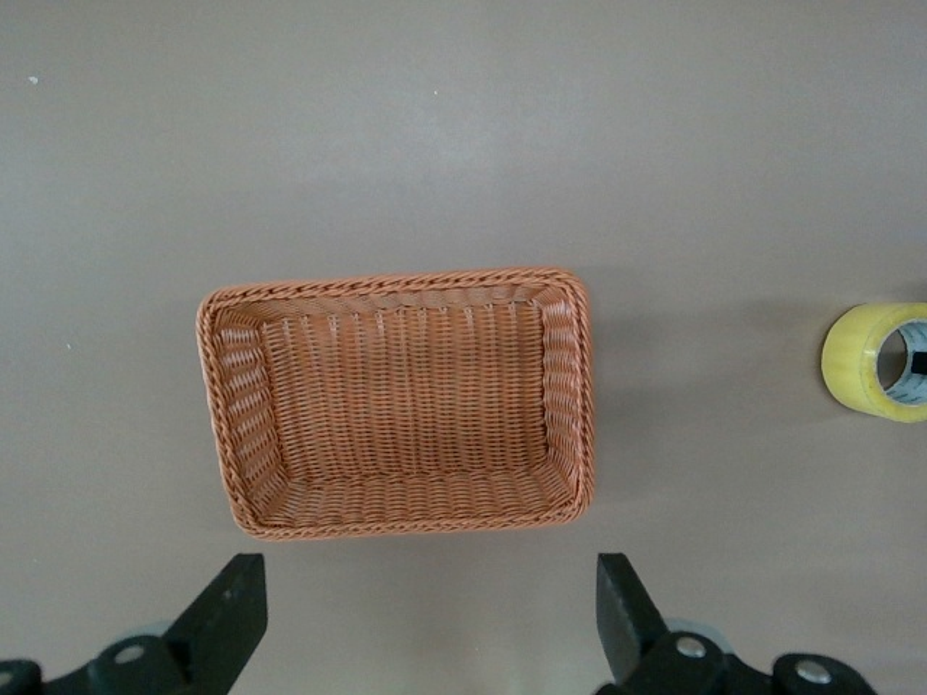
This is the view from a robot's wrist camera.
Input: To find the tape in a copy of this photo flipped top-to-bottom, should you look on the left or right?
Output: right
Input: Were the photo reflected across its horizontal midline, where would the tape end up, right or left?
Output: right
